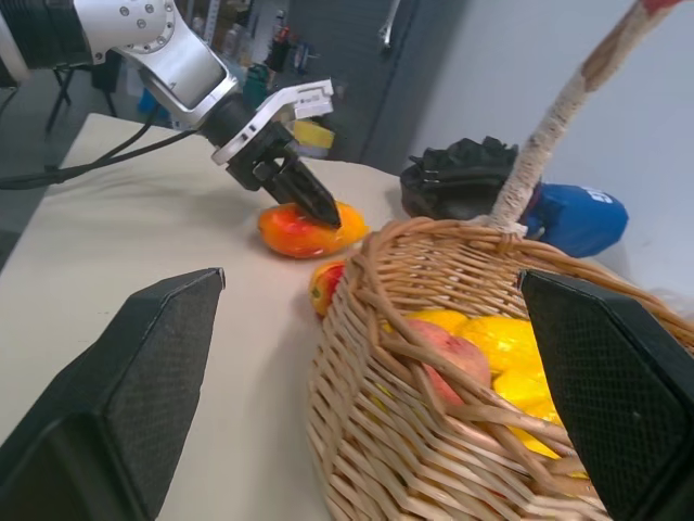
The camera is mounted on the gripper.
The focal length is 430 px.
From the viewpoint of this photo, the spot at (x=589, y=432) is 7 centimeters away.
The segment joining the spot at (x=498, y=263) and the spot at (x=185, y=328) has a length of 27 centimeters.
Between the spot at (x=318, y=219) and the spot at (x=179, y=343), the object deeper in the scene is the spot at (x=318, y=219).
